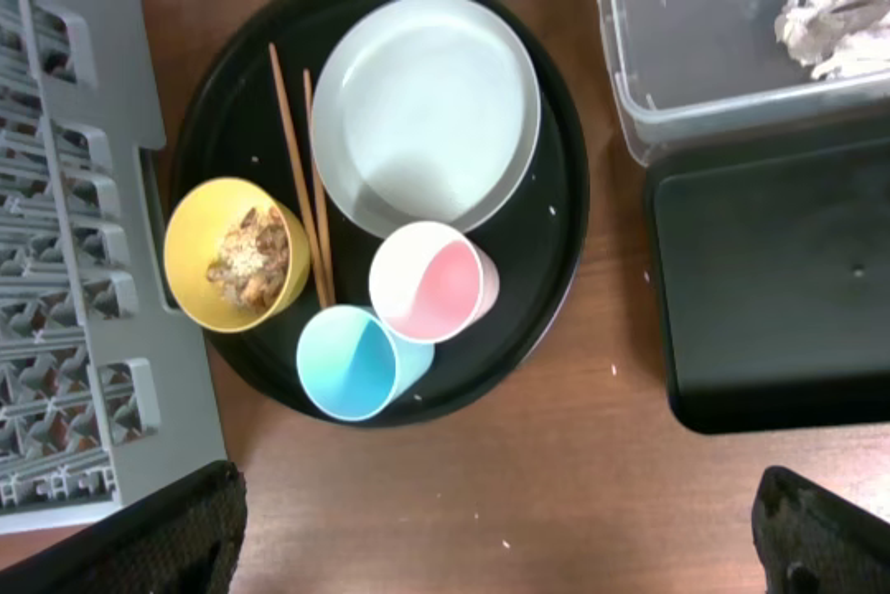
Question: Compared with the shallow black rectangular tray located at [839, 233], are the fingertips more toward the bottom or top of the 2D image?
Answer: bottom

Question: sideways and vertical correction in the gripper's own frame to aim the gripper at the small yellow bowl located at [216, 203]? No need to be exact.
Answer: left: 234mm, then down: 43mm

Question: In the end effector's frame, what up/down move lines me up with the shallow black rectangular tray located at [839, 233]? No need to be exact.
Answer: down: 38mm

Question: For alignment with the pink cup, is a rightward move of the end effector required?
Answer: no

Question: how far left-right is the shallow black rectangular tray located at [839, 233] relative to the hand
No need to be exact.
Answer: right: 228mm

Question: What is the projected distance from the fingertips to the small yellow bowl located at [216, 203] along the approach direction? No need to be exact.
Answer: 360mm

